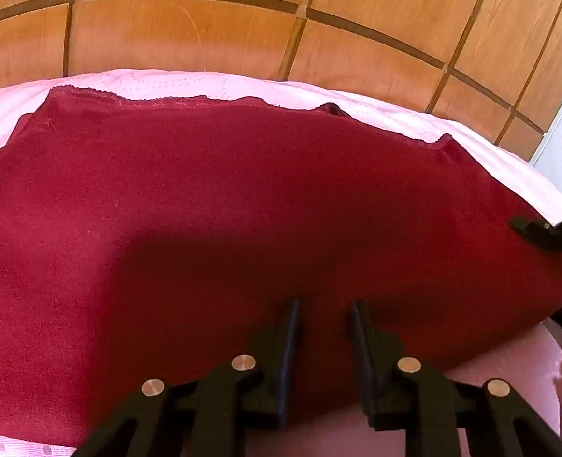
How far are the dark red garment @ (206, 222) and the glossy wooden panelled wall @ (235, 10) from each other?
1: 23.3 in
2: 37.6 in
3: 14.5 in
3
How far are point (359, 41) and point (208, 277) from each other?
1: 8.9 in
2: 19.0 in
3: 4.2 in
2
How far are point (525, 222) and point (255, 231) from each other?
1: 4.5 in
2: 9.2 in
2
How far are point (350, 420) and point (200, 365) from each other?
1: 2.5 in
2: 1.7 in
1
Find the distance between the glossy wooden panelled wall @ (235, 10) and the camera.
1: 61.6 in
2: 28.6 in
3: 132.6 in
4: 13.3 in
4
Can you tell how far point (200, 365) is from the camera?
1: 6.7 in
2: 3.8 in
2
Of point (350, 420) and the dark red garment @ (206, 222), which lies nearer to the camera?
1: the dark red garment @ (206, 222)
2: point (350, 420)
2
depth from camera for point (208, 277)
1: 4.7 in
2: 2.5 in
1
